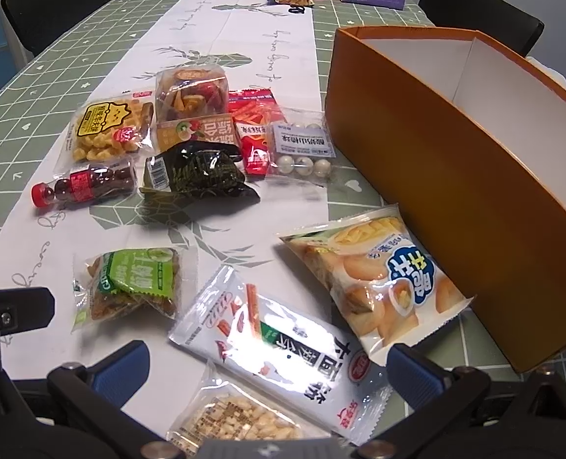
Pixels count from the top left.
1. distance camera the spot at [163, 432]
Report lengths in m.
approximately 0.183 metres
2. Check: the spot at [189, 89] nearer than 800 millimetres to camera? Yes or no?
yes
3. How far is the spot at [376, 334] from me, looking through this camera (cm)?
approximately 18.6 centimetres
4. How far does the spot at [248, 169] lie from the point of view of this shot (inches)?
approximately 12.5 inches
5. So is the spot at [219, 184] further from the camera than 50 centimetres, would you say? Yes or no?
no
